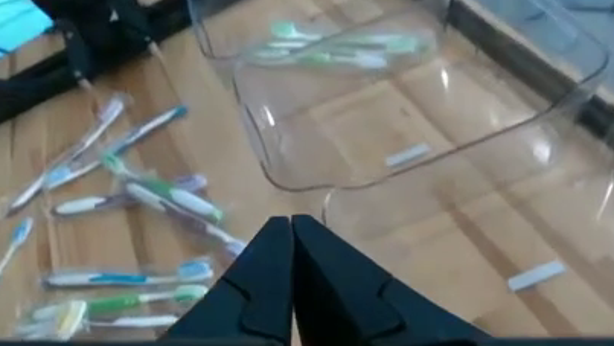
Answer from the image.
distance from camera to point [460, 197] (centimetres)	43.1
real distance point [127, 145] to point [142, 174] (centimetres)	5.9
depth reading for point [108, 108] (centimetres)	59.7
point [124, 317] observed depth (centimetres)	42.1
sensor-to-point [284, 270] distance (centimetres)	7.8
direct distance point [108, 108]–point [460, 197] (centimetres)	42.5
